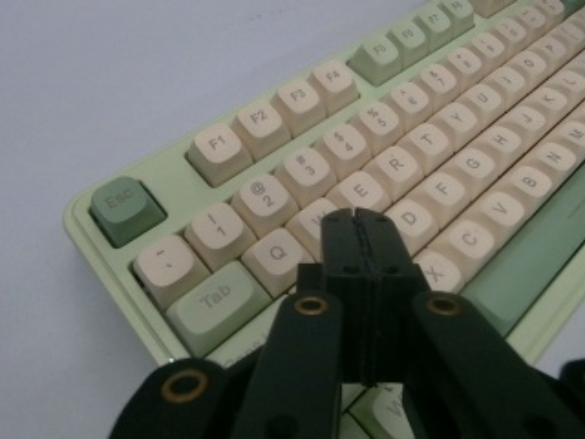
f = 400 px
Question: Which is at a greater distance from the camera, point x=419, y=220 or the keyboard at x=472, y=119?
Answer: the keyboard at x=472, y=119

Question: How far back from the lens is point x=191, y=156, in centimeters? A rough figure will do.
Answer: 14 cm

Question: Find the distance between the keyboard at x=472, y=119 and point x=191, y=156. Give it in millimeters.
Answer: 109 mm

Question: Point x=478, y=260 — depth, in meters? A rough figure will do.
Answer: 0.12 m

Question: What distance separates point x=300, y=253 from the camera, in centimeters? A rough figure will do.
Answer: 12 cm

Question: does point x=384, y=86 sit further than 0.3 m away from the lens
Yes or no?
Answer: no

